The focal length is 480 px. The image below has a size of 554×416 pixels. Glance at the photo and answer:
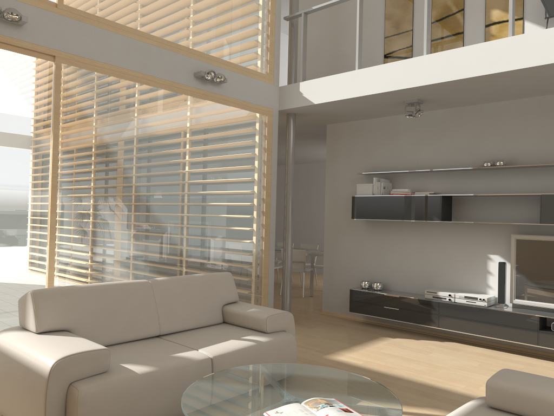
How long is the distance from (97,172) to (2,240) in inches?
37.1

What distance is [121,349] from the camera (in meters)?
3.29

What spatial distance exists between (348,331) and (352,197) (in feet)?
5.52

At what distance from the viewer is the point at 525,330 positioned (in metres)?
4.81

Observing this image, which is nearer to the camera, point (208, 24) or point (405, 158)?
point (208, 24)

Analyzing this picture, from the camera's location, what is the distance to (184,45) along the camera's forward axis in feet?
16.3

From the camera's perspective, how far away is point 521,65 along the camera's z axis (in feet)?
13.6

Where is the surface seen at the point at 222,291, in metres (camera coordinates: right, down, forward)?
(-0.48, 0.73, 4.21)

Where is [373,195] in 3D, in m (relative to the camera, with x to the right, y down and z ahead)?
(1.20, -0.15, 6.02)

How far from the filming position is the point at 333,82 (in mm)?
5493

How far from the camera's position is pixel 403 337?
18.3ft

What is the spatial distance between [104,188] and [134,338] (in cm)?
149

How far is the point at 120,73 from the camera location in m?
4.43

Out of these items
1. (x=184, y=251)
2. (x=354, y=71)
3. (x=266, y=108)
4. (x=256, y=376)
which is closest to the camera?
(x=256, y=376)

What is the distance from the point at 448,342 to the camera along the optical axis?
213 inches

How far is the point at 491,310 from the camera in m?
5.03

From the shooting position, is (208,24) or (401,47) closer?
(208,24)

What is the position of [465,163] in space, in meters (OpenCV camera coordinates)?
(2.18, -0.52, 5.55)

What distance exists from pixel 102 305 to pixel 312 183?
8819 mm

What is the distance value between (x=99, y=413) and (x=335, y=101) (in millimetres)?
4041

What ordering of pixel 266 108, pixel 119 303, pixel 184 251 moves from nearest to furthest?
pixel 119 303, pixel 184 251, pixel 266 108

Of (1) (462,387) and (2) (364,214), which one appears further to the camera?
(2) (364,214)

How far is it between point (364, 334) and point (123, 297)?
10.4ft
